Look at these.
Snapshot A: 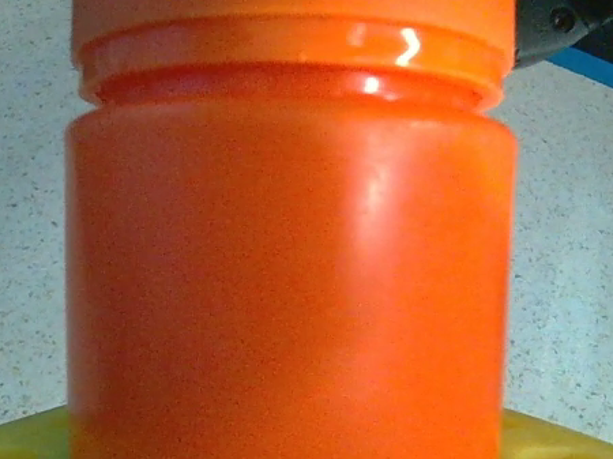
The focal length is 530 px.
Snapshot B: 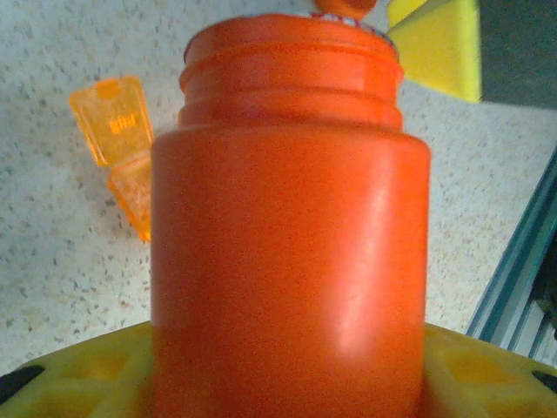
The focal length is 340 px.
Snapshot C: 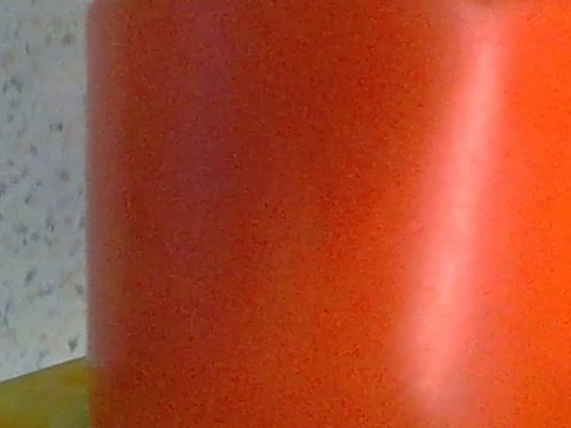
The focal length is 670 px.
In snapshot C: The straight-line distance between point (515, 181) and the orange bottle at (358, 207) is 0.013m.
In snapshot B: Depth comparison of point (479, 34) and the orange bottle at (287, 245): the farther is point (479, 34).
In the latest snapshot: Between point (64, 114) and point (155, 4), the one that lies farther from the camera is point (64, 114).
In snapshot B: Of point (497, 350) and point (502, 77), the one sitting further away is point (502, 77).
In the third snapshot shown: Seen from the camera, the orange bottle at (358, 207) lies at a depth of 0.050m.
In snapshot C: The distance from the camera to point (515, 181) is 0.051m.
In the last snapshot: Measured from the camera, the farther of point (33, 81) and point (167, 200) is point (33, 81).
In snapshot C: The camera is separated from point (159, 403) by 0.057m.
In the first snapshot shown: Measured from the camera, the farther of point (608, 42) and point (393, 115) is point (608, 42).
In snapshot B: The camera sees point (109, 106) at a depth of 0.134m.
